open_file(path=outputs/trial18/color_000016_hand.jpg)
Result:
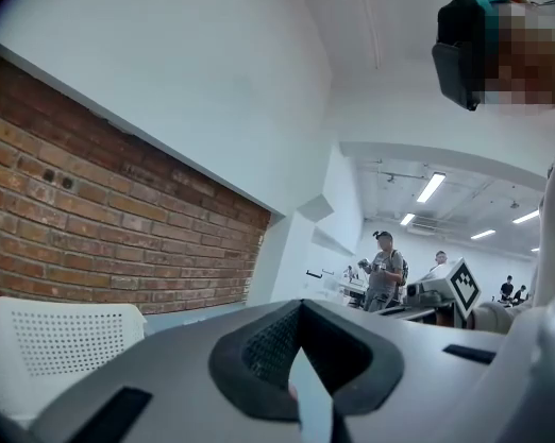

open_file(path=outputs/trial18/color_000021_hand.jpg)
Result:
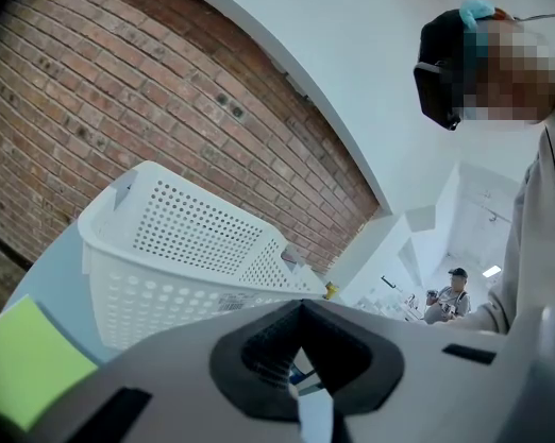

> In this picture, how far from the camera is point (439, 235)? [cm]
176.9
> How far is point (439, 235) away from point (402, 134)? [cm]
230.4
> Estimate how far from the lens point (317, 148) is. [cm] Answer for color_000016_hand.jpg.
112.4
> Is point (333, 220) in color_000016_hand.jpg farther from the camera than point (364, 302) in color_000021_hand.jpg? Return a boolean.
True
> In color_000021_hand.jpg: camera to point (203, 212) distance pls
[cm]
34.9
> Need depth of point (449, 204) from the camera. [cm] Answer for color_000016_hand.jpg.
245.9
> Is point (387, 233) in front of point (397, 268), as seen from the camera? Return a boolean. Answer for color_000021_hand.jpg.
True
